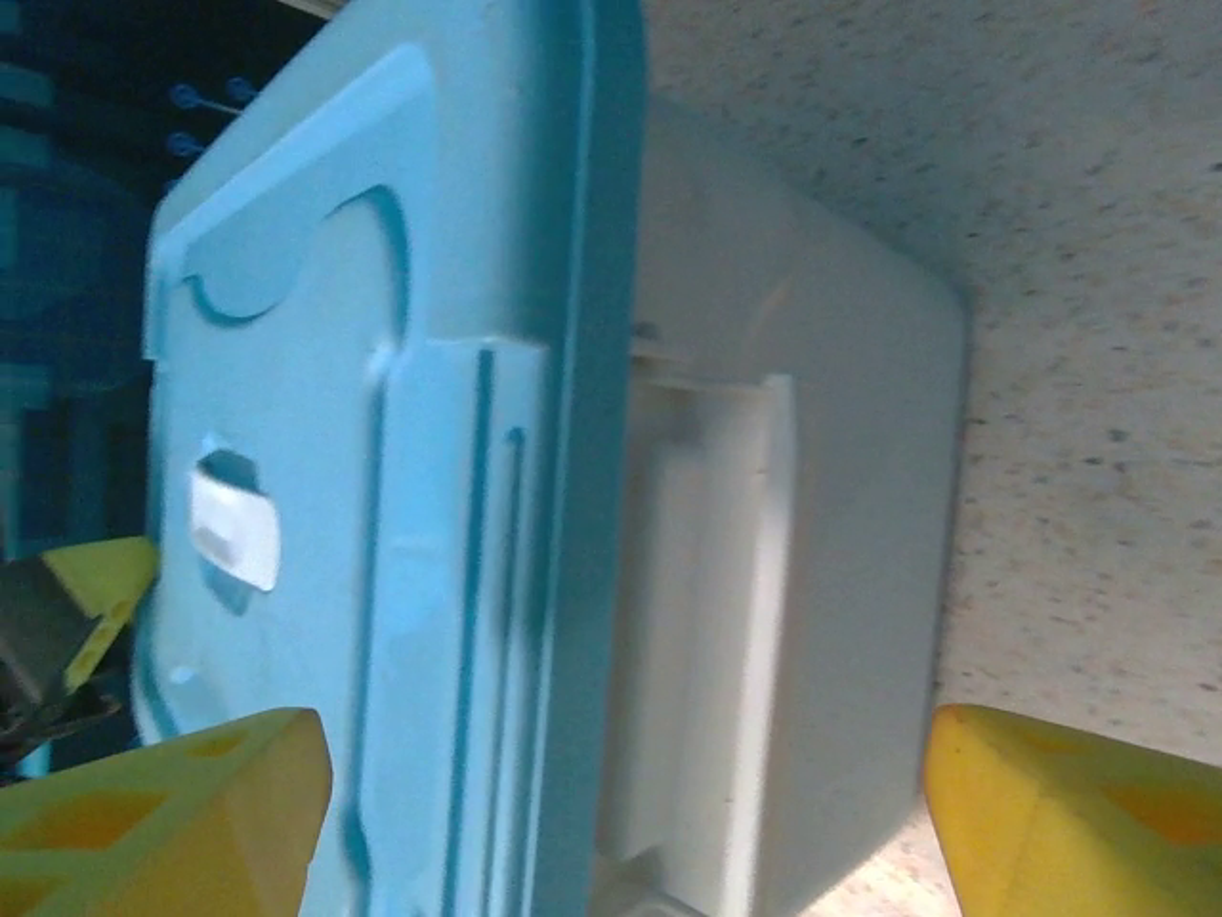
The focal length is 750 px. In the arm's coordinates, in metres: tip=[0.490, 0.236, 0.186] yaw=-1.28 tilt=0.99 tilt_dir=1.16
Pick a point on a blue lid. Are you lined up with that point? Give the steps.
Blue lid: pixel (392, 258)
Where the gripper would land if it went straight down: (1098, 632)
Offset right in the image ≈ -0.050 m
Offset up in the image ≈ 0.076 m
Image right, in the arm's axes = (cos(yaw), sin(yaw)) = (cos(-1.28), sin(-1.28)) = (0.287, -0.958)
Image up, in the arm's axes = (-sin(yaw), cos(yaw)) = (0.958, 0.287)
Move = offset right × image right + offset up × image up = -0.050 × (0.287, -0.958) + 0.076 × (0.958, 0.287) = (0.058, 0.070) m
New position = tip + move = (0.490, 0.236) + (0.058, 0.070) = (0.548, 0.306) m
Distance to move = √(0.058² + 0.070²) = 0.091 m
Lined up (within 0.02 m)? 0.091 ≥ 0.02, so no
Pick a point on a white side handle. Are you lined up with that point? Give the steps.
White side handle: pixel (235, 524)
Where the gripper would land if it went straight down: (1098, 632)
Offset right in the image ≈ -0.154 m
Offset up in the image ≈ 0.032 m
Image right, in the arm's axes = (cos(yaw), sin(yaw)) = (cos(-1.28), sin(-1.28)) = (0.287, -0.958)
Image up, in the arm's axes = (-sin(yaw), cos(yaw)) = (0.958, 0.287)
Move = offset right × image right + offset up × image up = -0.154 × (0.287, -0.958) + 0.032 × (0.958, 0.287) = (-0.014, 0.157) m
New position = tip + move = (0.490, 0.236) + (-0.014, 0.157) = (0.476, 0.393) m
Distance to move = √((-0.014)² + 0.157²) = 0.158 m
Lined up (within 0.02 m)? 0.158 ≥ 0.02, so no
